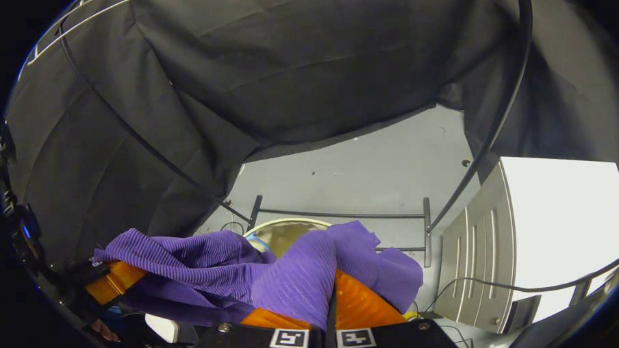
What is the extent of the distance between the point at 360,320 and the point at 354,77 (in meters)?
0.82

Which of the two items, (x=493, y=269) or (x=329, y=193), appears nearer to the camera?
(x=493, y=269)

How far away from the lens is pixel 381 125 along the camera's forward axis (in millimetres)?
866

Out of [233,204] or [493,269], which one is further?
[233,204]

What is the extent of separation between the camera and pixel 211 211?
987 mm

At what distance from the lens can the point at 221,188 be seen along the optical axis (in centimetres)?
95.4

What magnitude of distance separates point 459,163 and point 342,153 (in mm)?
465

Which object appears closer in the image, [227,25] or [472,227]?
[472,227]

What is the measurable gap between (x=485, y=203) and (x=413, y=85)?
0.67 meters

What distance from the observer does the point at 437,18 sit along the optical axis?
0.51 metres

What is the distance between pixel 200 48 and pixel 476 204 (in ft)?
3.33

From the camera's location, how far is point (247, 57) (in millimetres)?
678

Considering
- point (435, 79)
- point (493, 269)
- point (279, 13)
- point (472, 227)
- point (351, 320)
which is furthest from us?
point (435, 79)

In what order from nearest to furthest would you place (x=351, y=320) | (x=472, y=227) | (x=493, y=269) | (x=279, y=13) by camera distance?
(x=351, y=320) → (x=493, y=269) → (x=472, y=227) → (x=279, y=13)

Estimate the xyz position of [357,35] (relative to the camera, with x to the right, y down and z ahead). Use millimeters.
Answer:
(157, -539, 607)

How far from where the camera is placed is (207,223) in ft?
3.14

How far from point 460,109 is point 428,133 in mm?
241

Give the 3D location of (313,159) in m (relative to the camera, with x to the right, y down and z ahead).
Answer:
(0.015, -0.068, 0.903)

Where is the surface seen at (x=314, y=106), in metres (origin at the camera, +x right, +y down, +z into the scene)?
(0.018, -0.300, 0.830)

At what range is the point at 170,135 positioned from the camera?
72.7 cm

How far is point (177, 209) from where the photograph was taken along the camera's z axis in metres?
0.83

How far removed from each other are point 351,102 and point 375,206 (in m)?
0.46

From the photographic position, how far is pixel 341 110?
0.84 m
